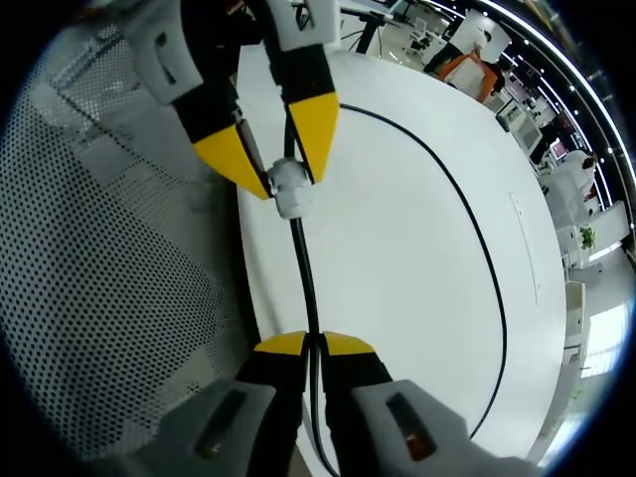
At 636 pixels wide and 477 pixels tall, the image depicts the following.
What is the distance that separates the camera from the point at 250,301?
17.5cm

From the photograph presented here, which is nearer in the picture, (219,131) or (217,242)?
(219,131)

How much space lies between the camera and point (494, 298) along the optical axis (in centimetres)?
23.3

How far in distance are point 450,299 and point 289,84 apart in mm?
260

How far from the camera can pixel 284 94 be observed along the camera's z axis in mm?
67

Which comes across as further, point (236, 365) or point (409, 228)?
point (409, 228)

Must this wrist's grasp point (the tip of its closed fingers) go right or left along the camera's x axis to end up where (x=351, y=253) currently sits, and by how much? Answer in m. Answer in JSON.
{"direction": "right", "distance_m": 0.026}

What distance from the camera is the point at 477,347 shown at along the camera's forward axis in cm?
20.2

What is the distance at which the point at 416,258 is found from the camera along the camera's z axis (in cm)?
21.3

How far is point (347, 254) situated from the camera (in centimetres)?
19.5

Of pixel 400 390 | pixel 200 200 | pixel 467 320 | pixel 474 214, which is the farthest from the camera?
pixel 474 214

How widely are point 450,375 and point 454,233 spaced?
0.617ft

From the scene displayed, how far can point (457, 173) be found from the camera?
288mm

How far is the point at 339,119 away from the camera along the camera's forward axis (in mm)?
252

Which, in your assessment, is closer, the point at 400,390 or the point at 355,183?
the point at 400,390

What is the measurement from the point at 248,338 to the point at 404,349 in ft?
0.500

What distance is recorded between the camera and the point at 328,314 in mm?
175

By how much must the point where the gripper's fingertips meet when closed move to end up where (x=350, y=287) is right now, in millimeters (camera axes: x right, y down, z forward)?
(24, -20, 61)

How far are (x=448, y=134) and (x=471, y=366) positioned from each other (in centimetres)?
41.5

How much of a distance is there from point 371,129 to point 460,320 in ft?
0.929

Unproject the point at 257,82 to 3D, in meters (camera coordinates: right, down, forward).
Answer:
(-0.094, -0.245, 0.247)

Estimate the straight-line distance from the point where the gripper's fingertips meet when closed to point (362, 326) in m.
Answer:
0.066

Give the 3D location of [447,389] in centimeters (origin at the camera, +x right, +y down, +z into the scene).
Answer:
(16.1, 18.5, 17.6)

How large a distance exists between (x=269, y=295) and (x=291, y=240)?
0.170 ft

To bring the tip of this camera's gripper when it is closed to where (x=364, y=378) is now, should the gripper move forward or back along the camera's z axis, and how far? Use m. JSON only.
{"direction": "back", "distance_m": 0.061}

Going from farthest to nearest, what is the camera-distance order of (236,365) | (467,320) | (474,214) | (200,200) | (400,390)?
(474,214)
(467,320)
(200,200)
(236,365)
(400,390)

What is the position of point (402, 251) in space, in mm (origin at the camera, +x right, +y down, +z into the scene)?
(90, 11, 212)
